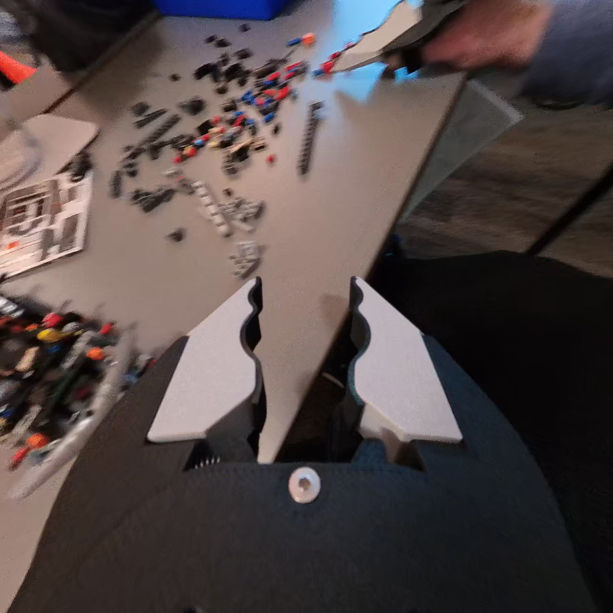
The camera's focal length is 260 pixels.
* **point <197, 348> depth from viewpoint:** 3 in
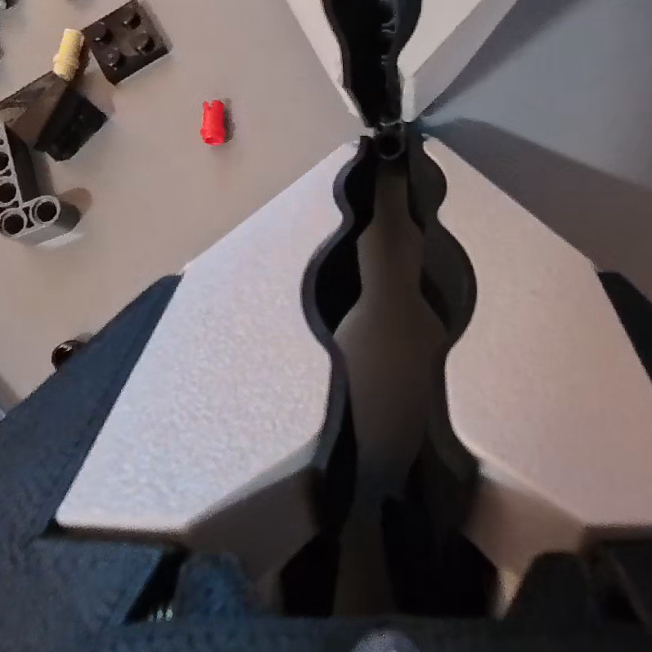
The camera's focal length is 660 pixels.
* **point <458, 190> depth from viewpoint:** 4 in
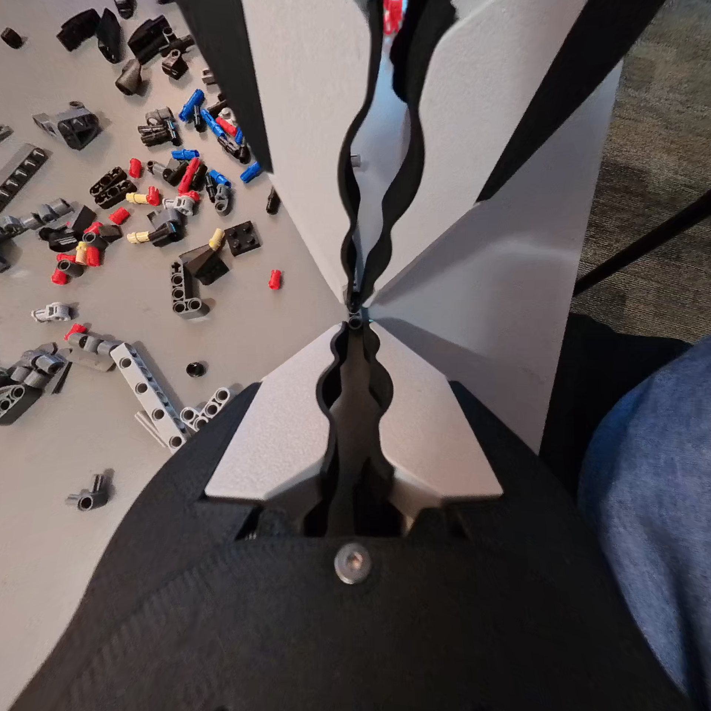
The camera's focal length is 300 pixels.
* **point <167, 237> depth from viewpoint:** 6 in
